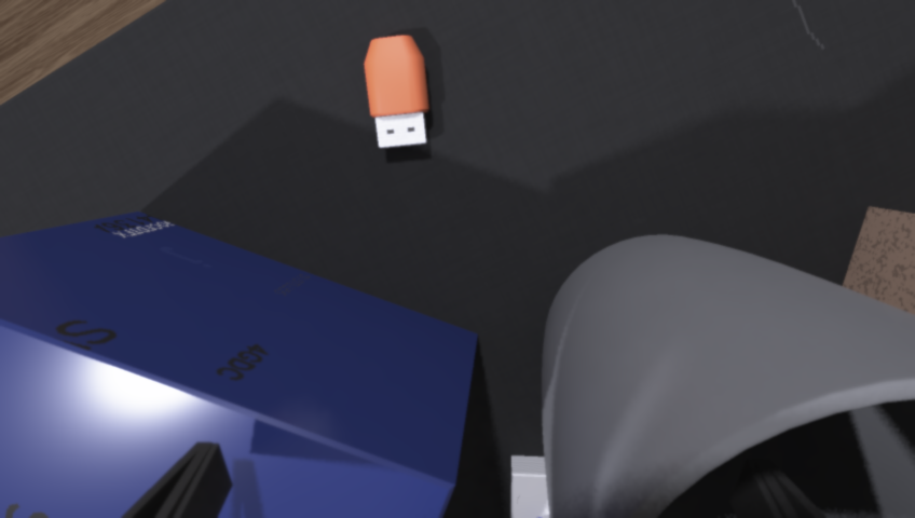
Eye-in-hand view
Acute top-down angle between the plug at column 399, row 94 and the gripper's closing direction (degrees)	84
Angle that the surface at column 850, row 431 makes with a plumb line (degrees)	3
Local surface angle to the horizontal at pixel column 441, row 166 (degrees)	0
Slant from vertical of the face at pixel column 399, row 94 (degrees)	90
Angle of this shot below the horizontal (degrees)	77
